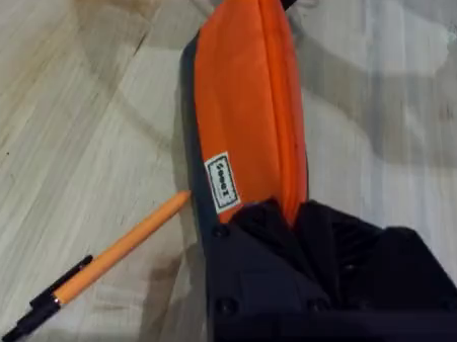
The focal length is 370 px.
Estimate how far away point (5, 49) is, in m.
0.29
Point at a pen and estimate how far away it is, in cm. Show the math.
Pixel: (83, 274)
Edge pixels: (2, 340), (187, 191)
Span in pixels = sqrt((187 - 2)^2 + (340 - 191)^2) = 238 px
True span ≈ 14.3 cm
Depth = focal length * true span / span in pixels = 370 * 14.3 / 238 = 22.2 cm
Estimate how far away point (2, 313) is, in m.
0.21
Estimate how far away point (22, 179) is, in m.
0.25
